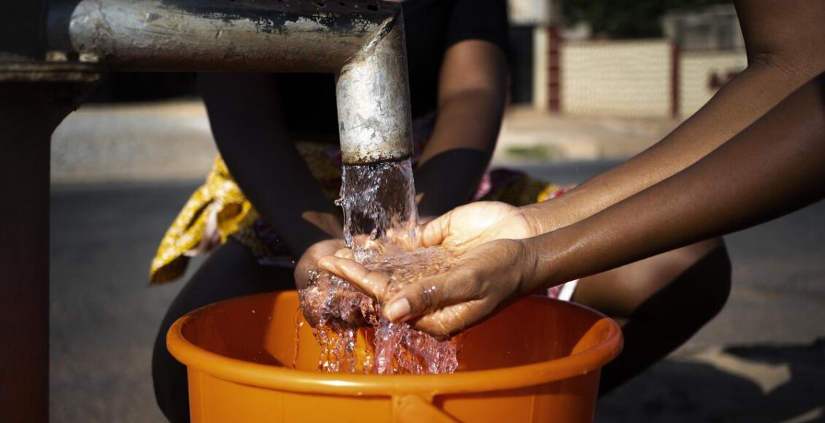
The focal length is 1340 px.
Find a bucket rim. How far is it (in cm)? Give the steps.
Location: (384, 380)
Edge pixels: (169, 351), (615, 357)
Apparent size = √((615 - 169)² + (357 - 351)²) = 446 px
Actual size ≈ 35.5 cm
Distance = focal length × actual size / apparent size = 1340 × 35.5 / 446 = 106.7 cm
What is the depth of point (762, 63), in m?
1.317
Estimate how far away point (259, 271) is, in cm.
156.7
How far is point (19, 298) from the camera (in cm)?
107.2
